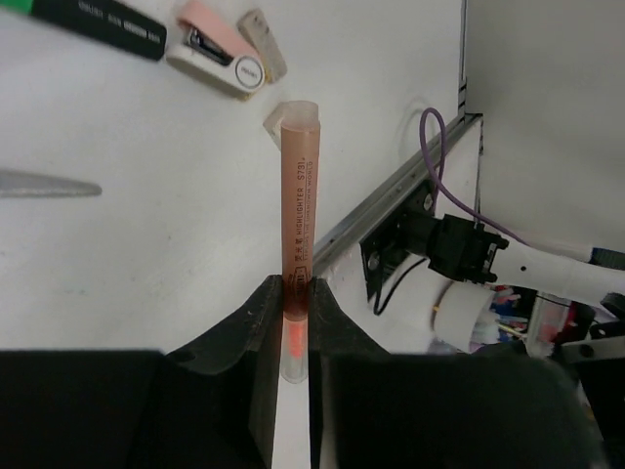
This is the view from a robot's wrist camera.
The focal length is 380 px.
From the camera's point of view, is the spot at <442, 106> more than 110 cm away?
Options: Yes | No
Answer: No
Give me the range from the camera to the spot at <301, 403>.
Options: 37.2 cm | 53.4 cm
Answer: 53.4 cm
Estimate how far from the lens the spot at <112, 246> is.
Options: 12.3 cm | 57.6 cm | 26.7 cm
Answer: 26.7 cm
Tell me how far into the scene the spot at <139, 155> sits, measured from the camera.
Options: 63.6 cm | 26.2 cm | 40.8 cm
Answer: 26.2 cm
what depth is the spot at <79, 243> at
Options: 24.9 cm | 16.3 cm | 38.2 cm | 10.6 cm
Answer: 24.9 cm
